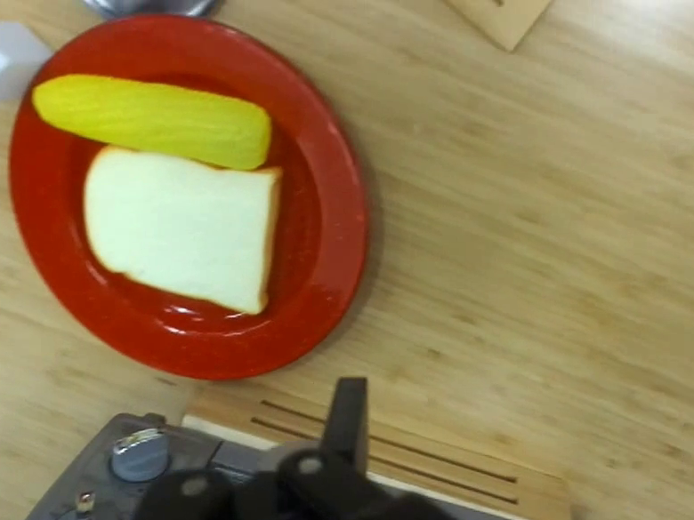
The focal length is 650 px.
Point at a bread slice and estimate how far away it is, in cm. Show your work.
Location: (181, 216)
Opposite edges: (85, 217), (272, 242)
Apparent span = sqrt((272 - 85)^2 + (242 - 217)^2) = 189 px
Real span ≈ 13.6 cm
Distance = focal length * real span / apparent span = 650 * 13.6 / 189 = 46.8 cm
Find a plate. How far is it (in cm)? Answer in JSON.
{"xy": [192, 339], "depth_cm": 50.5}
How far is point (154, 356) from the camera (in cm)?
50.8
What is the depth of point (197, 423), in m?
0.50
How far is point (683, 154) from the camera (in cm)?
42.3
